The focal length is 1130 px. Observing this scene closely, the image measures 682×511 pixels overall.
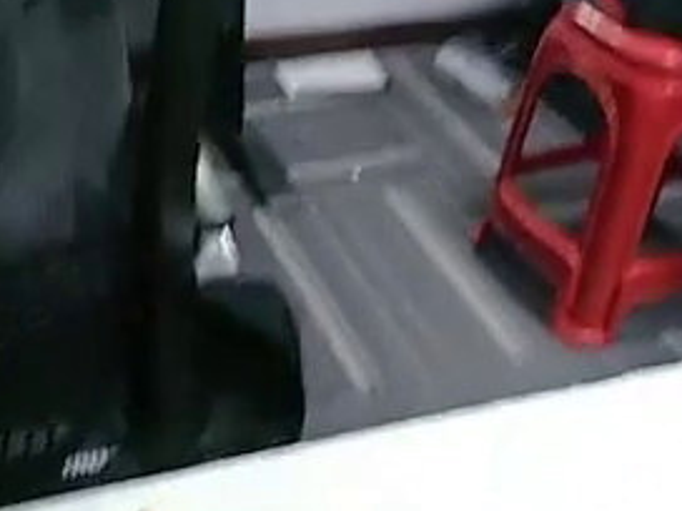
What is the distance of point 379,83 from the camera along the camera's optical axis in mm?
2336

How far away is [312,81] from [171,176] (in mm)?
1678

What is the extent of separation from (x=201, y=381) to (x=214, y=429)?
0.164 feet

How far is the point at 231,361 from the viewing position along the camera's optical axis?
85.0cm

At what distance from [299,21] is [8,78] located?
184.9 cm

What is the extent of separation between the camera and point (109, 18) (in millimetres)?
592

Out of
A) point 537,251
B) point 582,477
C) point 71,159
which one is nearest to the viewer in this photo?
point 582,477

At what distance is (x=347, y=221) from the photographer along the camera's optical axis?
6.324ft

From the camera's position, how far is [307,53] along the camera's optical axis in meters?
2.443

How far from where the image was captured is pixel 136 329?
75.8 centimetres

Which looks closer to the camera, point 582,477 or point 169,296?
point 582,477

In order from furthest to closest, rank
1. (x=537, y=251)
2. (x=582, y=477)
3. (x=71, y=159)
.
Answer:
1. (x=537, y=251)
2. (x=71, y=159)
3. (x=582, y=477)

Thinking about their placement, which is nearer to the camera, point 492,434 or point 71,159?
point 492,434

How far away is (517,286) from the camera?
71.23 inches

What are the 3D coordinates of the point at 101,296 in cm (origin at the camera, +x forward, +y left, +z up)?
(73.2, 15.6, -2.6)

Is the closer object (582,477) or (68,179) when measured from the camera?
(582,477)

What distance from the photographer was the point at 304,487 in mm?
450

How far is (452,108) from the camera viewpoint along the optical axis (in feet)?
7.438

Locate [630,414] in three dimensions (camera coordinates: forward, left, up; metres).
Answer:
(0.498, -0.124, -0.069)

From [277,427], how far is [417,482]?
428mm

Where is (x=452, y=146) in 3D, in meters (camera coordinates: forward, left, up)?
(2.151, -0.202, 0.197)

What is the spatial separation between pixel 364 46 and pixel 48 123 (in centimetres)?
190.0
